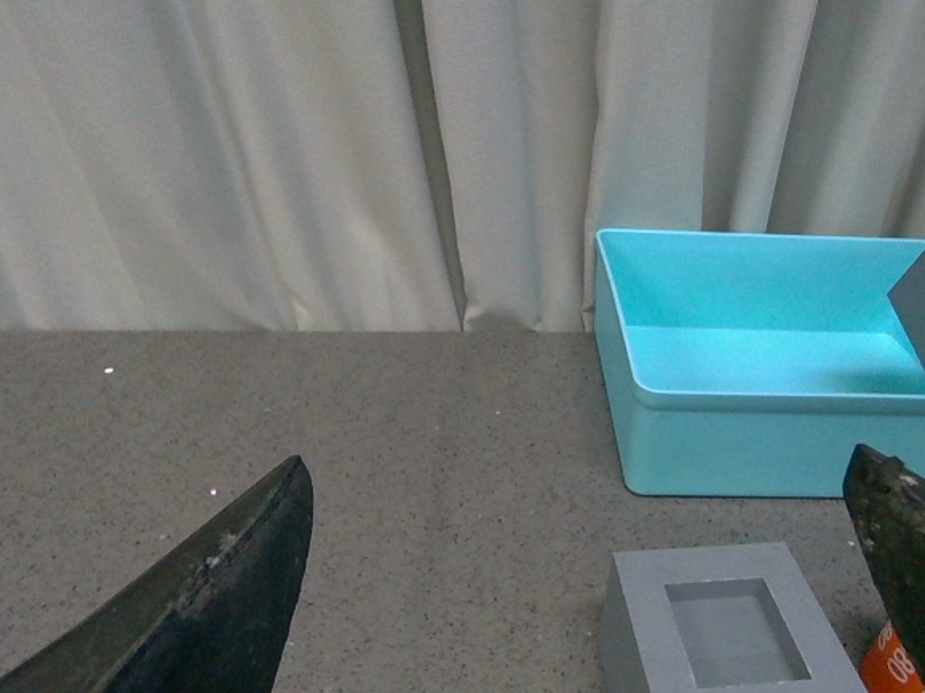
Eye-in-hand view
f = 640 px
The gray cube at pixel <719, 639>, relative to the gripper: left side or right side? right
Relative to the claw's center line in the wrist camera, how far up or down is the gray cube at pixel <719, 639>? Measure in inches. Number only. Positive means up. -7.6
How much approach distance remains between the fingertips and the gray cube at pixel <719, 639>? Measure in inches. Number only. 4.2
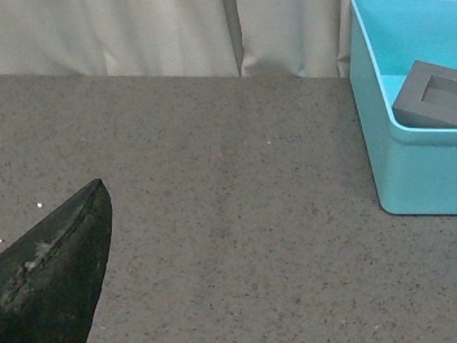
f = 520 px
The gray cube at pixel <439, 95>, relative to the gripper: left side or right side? right
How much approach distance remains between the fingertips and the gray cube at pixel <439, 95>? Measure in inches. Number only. 12.9
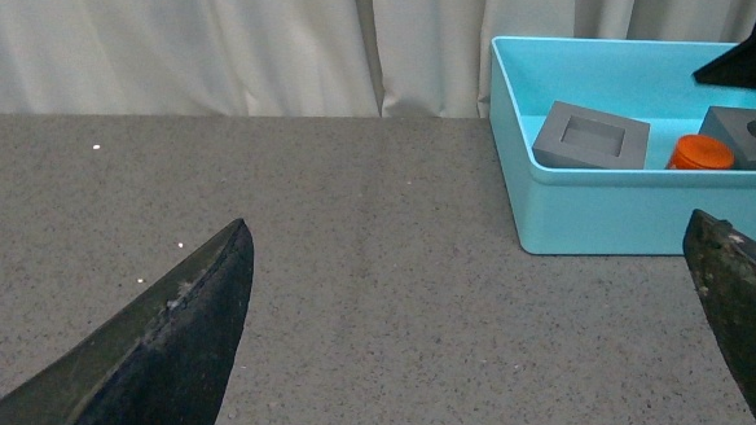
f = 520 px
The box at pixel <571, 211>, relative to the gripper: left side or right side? right
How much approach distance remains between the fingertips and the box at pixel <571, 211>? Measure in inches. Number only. 9.6
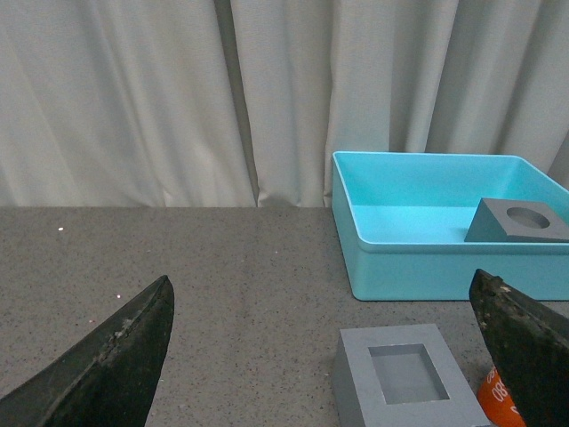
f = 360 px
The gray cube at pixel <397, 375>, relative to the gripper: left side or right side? right
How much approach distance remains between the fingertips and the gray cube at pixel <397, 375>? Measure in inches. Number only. 4.3
